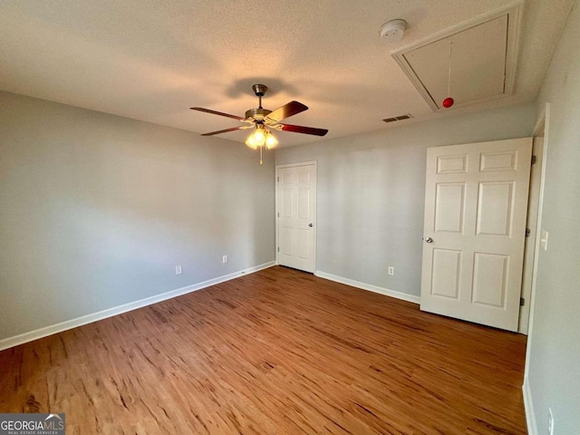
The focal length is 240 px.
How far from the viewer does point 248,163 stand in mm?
4348

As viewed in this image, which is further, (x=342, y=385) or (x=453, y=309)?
(x=453, y=309)

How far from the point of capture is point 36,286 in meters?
2.41

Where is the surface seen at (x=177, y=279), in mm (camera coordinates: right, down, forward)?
(-1654, 910, 3508)

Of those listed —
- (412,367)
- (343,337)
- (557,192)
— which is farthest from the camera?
(343,337)

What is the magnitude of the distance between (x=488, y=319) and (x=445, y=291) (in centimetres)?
46

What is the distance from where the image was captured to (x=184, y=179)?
349 centimetres

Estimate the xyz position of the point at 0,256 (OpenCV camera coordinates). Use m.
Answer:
(-2.69, 0.37, 2.22)

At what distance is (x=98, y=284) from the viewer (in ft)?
9.16

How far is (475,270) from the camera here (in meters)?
2.68

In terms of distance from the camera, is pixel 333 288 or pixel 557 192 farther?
pixel 333 288

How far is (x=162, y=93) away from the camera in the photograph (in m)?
2.21

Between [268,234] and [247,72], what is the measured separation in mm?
3332

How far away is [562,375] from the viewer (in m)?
1.05

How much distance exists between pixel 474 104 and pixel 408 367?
2625 millimetres

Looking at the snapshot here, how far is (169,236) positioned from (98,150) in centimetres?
131

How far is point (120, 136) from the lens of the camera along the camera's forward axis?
2871 mm

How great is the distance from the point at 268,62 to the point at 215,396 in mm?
2444

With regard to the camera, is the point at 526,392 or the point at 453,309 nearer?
the point at 526,392

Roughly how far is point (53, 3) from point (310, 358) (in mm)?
2881

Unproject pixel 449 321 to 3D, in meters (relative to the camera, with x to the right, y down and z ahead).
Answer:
(1.87, 1.21, 2.79)

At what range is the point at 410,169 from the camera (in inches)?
126

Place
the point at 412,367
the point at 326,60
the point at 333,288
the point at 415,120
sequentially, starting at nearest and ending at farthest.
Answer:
the point at 326,60 → the point at 412,367 → the point at 415,120 → the point at 333,288
